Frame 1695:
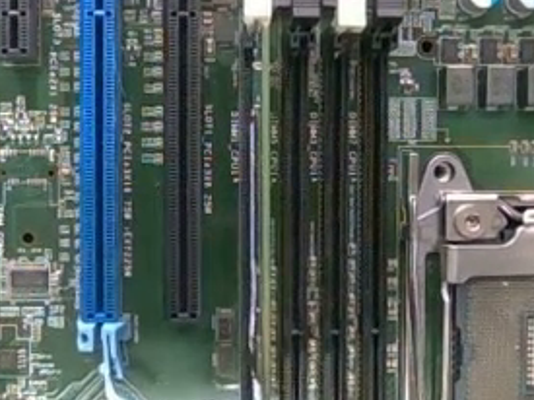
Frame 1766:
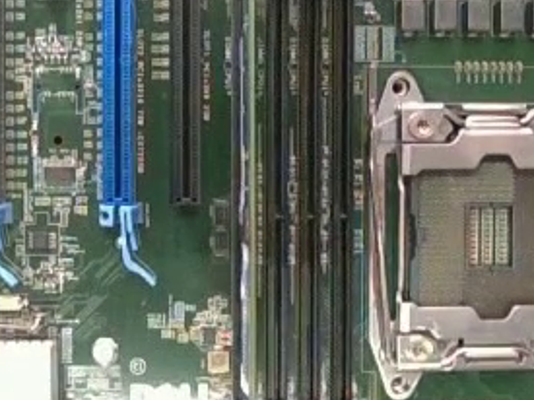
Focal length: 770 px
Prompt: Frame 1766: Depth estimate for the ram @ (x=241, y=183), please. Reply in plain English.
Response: Approximately 238 millimeters.

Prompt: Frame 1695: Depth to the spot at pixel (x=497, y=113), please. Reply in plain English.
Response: Estimated at 202 millimeters.

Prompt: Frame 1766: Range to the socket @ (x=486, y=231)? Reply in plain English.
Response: 244 millimeters, roughly.

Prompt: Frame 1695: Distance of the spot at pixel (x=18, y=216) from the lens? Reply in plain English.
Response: About 193 millimeters from the camera.

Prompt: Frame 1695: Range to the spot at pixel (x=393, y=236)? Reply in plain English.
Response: Approximately 200 millimeters.

